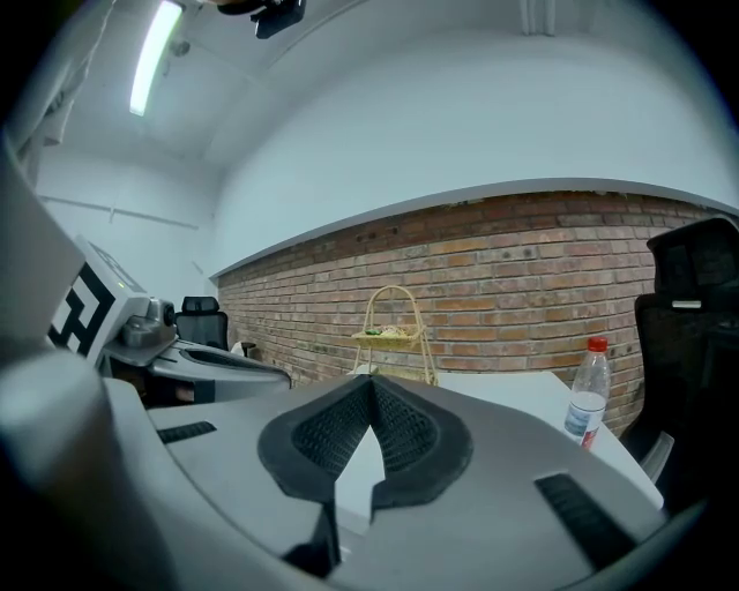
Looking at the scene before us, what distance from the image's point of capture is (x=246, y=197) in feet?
4.486

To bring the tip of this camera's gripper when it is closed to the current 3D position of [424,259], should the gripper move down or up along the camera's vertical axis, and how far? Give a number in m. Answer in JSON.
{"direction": "up", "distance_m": 0.188}

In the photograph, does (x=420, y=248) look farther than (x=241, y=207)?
No

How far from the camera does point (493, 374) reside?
546 mm

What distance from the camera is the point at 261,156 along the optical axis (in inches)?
51.72

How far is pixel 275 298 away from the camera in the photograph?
1235 mm

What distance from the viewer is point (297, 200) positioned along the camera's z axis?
954 millimetres

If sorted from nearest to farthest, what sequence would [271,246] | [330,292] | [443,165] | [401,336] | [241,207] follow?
[401,336] < [443,165] < [330,292] < [271,246] < [241,207]

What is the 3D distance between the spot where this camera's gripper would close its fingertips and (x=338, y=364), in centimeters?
89.1

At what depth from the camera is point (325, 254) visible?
99.6 cm

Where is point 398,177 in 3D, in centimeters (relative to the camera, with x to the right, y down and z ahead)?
(11.6, -46.8, 64.3)

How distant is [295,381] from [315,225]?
3.378 ft

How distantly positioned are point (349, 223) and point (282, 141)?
1.214 m

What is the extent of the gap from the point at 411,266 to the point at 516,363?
577mm

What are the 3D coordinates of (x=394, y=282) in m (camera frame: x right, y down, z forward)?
(0.107, -0.039, 0.783)

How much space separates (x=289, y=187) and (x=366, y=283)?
851mm

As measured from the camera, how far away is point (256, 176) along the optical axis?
1.301m

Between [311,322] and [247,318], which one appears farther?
[247,318]

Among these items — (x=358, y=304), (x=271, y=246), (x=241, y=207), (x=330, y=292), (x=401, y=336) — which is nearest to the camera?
(x=401, y=336)

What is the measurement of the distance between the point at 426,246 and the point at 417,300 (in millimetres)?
235

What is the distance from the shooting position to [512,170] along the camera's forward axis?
437 millimetres

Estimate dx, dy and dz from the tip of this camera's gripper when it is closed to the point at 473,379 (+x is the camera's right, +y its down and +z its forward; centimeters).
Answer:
(38.2, 26.8, 43.8)

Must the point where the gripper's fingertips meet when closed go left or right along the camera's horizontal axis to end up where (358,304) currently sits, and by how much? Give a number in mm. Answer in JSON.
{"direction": "left", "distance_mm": 54}

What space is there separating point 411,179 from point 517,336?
0.727m

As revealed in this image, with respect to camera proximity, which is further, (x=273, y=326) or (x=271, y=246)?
(x=273, y=326)

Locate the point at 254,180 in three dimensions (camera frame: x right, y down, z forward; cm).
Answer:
(-109.6, -104.3, 131.6)

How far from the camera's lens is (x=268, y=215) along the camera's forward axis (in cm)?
111.2
